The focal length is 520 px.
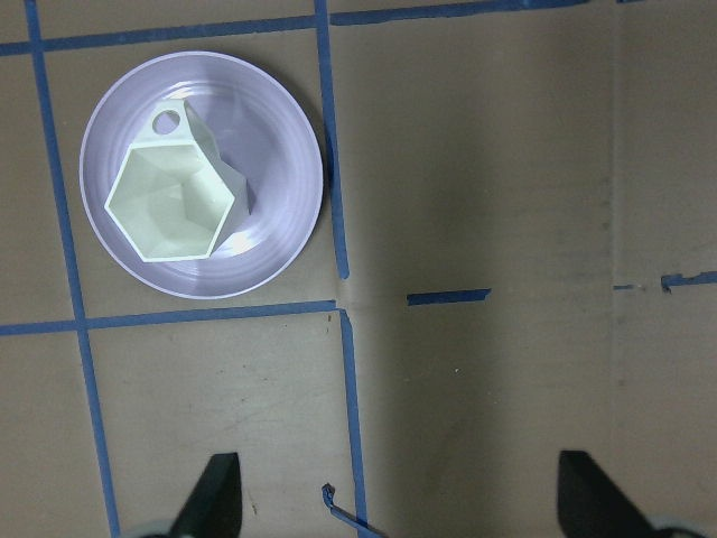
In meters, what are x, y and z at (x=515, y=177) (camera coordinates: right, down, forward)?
(0.132, -0.078, 0.448)

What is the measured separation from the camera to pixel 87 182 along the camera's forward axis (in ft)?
1.43

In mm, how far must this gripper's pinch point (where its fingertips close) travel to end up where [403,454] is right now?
350

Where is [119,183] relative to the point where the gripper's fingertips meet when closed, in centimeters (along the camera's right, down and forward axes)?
(-18.1, -11.7, 19.8)

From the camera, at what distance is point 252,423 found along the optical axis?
48.6cm

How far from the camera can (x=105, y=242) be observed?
436 mm

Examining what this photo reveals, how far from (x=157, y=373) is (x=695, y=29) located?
21.87 inches

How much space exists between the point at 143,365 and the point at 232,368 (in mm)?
82

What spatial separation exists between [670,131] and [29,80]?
54.9 cm

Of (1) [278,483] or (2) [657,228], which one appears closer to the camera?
(2) [657,228]

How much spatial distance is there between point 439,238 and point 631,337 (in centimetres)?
19.7

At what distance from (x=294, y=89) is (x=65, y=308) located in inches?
11.28

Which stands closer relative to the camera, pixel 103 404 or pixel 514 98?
pixel 514 98

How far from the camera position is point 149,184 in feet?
1.30

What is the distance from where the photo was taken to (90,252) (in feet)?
1.52

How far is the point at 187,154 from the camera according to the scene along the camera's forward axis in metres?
0.38

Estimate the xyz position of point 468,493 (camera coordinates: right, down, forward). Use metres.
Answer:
(0.101, 0.215, 0.494)

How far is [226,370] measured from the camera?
18.85 inches

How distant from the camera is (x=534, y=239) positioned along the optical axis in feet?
1.50

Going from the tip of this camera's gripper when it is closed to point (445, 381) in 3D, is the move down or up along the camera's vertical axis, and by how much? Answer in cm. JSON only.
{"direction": "down", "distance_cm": 4.6}

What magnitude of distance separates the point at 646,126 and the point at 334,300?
0.31 meters

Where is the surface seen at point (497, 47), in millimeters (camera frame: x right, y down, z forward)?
(112, -184, 432)

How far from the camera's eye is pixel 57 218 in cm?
46.0

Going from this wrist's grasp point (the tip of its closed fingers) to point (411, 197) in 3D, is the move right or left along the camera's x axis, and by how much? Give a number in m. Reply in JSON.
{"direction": "right", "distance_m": 0.030}

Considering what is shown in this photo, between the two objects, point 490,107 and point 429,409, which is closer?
point 490,107
